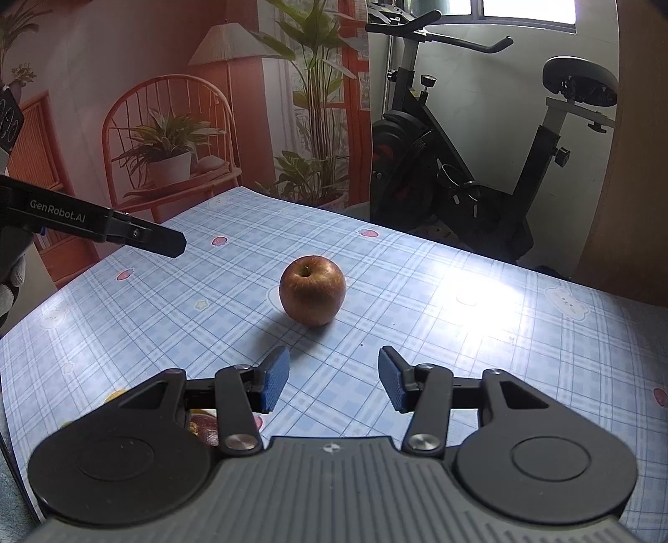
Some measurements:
Query: At what distance from the camera does the spot at (411, 140) appear? Measure in centimetres.
Result: 104.0 cm
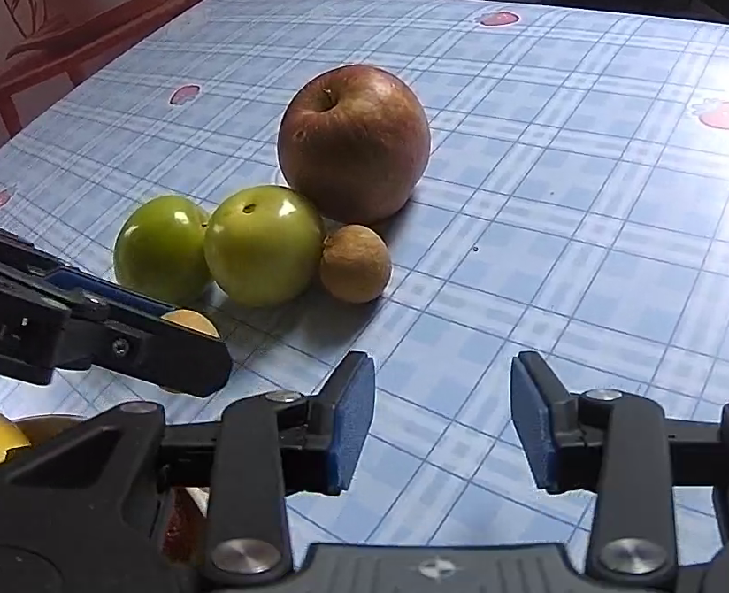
Query: At what distance from the camera does the spot at (629, 436) appear? Measure in centimetres.
Result: 8.3 cm
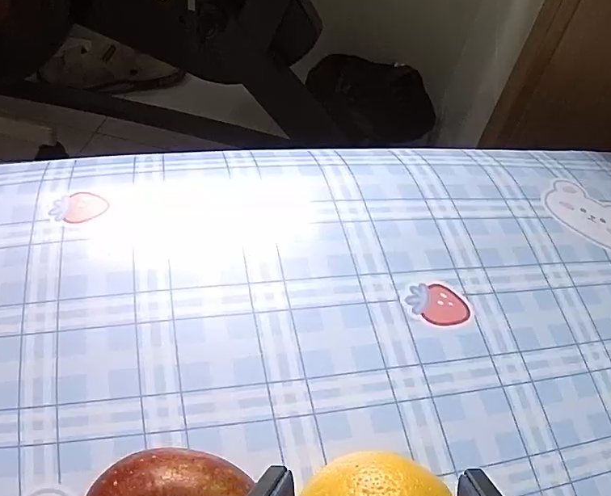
Query: At what distance from the camera does the spot at (86, 170) appear? Measure in centimetres.
Result: 30.1 cm
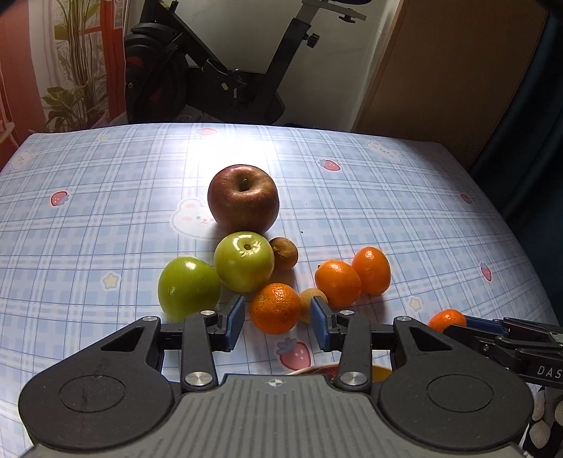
Query: At what distance from the camera does the spot at (260, 56) appear? Measure in centimetres.
Result: 100.7 cm
